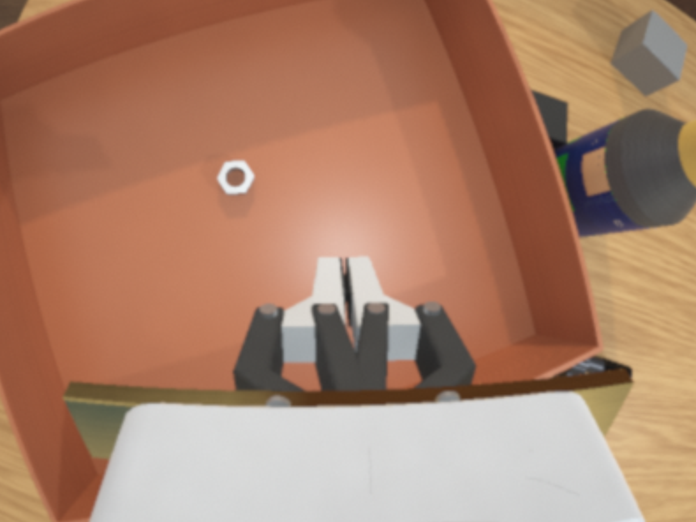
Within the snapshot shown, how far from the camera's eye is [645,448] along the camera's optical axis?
0.28m

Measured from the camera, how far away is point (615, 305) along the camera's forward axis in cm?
28.1

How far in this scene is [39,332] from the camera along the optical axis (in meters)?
0.21

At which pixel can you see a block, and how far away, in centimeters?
(649, 53), 25.5 centimeters

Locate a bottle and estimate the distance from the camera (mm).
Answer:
(645, 170), 179 mm

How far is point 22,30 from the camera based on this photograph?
0.17 m

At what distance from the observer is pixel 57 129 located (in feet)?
0.73

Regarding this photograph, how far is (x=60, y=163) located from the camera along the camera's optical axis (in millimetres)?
224

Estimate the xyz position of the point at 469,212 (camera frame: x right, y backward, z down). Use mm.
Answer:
(68, -261, -27)

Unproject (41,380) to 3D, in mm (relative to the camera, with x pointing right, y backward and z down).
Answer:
(-151, -198, 60)

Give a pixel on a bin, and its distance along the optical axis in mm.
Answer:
[332, 141], 249 mm

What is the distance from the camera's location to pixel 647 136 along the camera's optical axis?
178 mm

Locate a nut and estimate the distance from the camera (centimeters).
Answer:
(236, 168), 23.6 centimeters

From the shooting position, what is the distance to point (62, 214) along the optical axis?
0.22m
